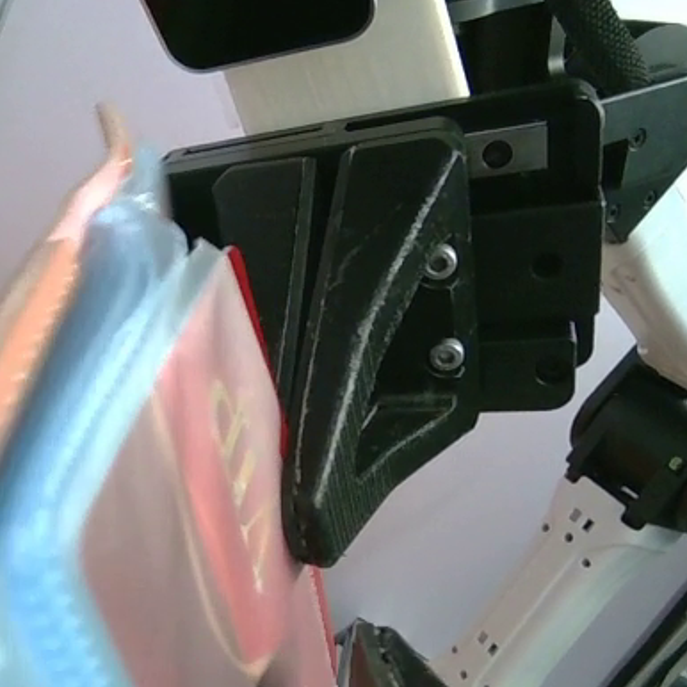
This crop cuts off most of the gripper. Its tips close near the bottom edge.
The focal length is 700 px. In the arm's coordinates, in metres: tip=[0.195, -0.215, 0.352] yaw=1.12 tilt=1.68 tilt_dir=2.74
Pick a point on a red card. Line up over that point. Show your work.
Red card: at (216, 513)
Going straight down, the gripper lands at: (251, 663)
Gap right in the picture ≈ -0.016 m
Gap up in the picture ≈ -0.015 m, after correcting for the viewing angle (in raw pixels, the point is above the landing spot)
Picture right, in the arm's axes = (cos(yaw), sin(yaw)) = (cos(1.12), sin(1.12)) = (0.436, 0.900)
Picture up, in the arm's axes = (-sin(yaw), cos(yaw)) = (-0.900, 0.436)
Move = gap right × picture right + gap up × picture up = -0.016 × (0.436, 0.900) + (-0.015) × (-0.900, 0.436) = (0.007, -0.021) m
Goal = tip + move = (0.195, -0.215) + (0.007, -0.021) = (0.202, -0.236) m
Length of the move = √(0.007² + (-0.021)²) = 0.022 m
Lined up already (within 0.02 m)? 0.022 ≥ 0.02, so no
